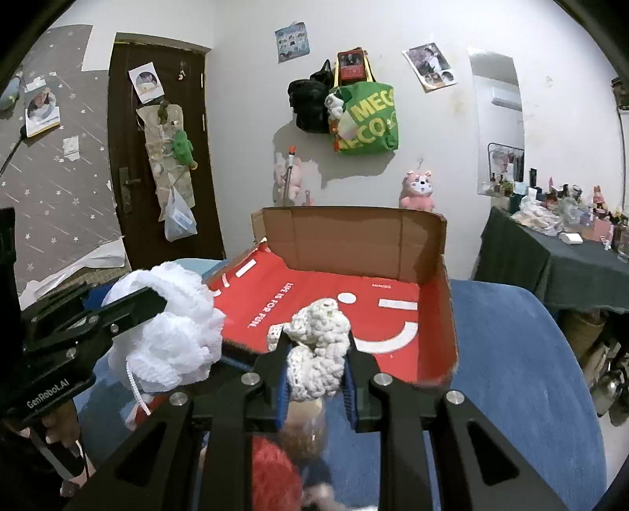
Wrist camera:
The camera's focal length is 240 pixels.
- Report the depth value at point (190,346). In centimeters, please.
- 12.7 cm
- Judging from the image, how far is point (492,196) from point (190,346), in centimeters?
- 143.2 cm
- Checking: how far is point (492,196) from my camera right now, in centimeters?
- 100.0 cm
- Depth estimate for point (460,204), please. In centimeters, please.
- 109.7 cm
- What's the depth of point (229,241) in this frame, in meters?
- 1.802 m
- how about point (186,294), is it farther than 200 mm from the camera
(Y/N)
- N
